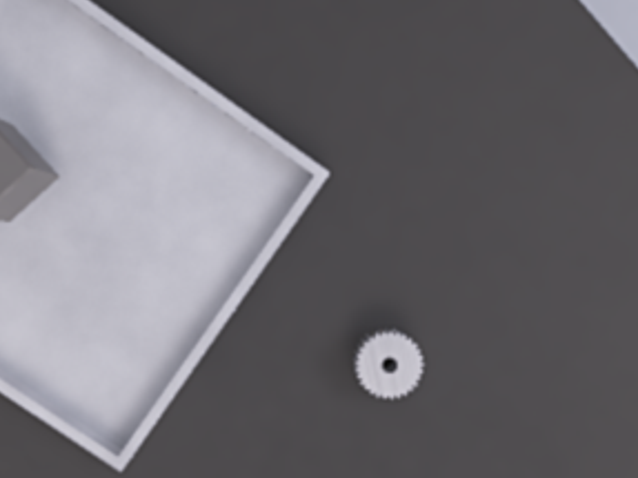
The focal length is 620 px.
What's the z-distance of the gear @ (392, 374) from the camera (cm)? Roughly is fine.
30cm
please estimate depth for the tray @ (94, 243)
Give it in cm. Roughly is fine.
31cm
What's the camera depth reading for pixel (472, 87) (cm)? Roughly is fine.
32cm
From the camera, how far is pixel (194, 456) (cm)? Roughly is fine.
31cm
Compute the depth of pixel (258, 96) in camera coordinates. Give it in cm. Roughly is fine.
32cm
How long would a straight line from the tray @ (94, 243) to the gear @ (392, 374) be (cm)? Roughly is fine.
16cm
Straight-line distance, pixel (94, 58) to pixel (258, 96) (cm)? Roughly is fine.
8cm
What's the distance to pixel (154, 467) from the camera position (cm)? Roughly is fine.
31cm
